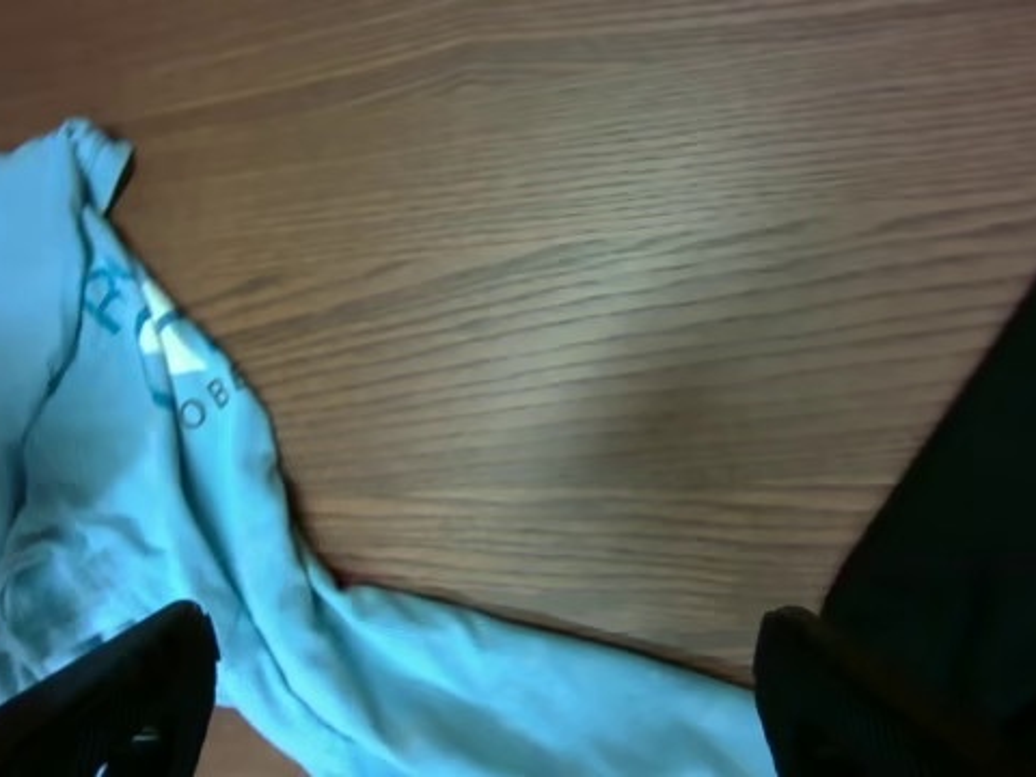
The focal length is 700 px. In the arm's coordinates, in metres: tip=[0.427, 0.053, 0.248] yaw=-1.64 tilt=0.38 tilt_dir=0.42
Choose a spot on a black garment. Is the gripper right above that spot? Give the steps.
Black garment: pixel (1004, 596)
Spot straight below the gripper: (584, 410)
Error right in the picture: about 0.185 m
Error up in the picture: about -0.074 m
Picture right, in the arm's axes = (cos(yaw), sin(yaw)) = (cos(-1.64), sin(-1.64)) = (-0.069, -0.998)
Picture up, in the arm's axes = (-sin(yaw), cos(yaw)) = (0.998, -0.069)
Move = error right * picture right + error up * picture up = 0.185 * (-0.069, -0.998) + (-0.074) * (0.998, -0.069) = (-0.087, -0.180) m
Target = tip + move = (0.427, 0.053) + (-0.087, -0.180) = (0.340, -0.127) m
Length of the move = sqrt((-0.087)^2 + (-0.180)^2) = 0.200 m
Lined up (within 0.02 m)? 0.200 >= 0.02, so no
